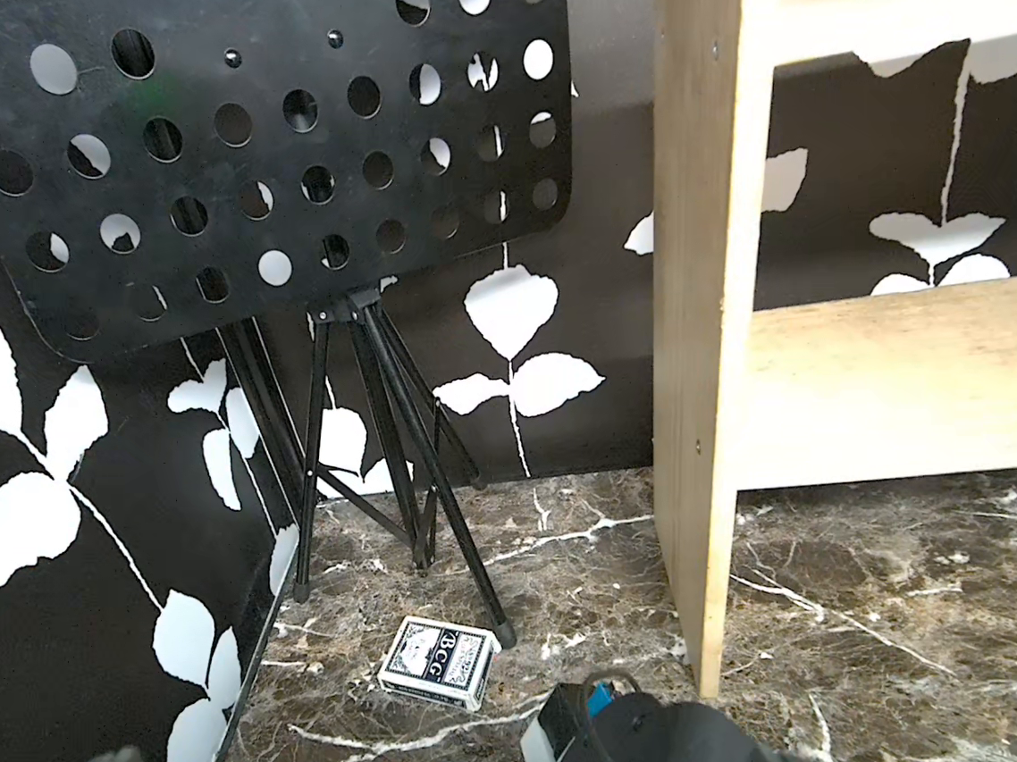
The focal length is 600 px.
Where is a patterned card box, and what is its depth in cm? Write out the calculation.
Pixel: (438, 665)
Edge pixels: (389, 648), (487, 673)
Apparent span = √((487 − 389)² + (673 − 648)²) = 101 px
Actual span ≈ 9.3 cm
Depth = focal length × actual span / apparent span = 600 × 9.3 / 101 = 55.2 cm
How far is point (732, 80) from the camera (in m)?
0.259
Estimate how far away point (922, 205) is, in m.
0.578
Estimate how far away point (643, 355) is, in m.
0.679
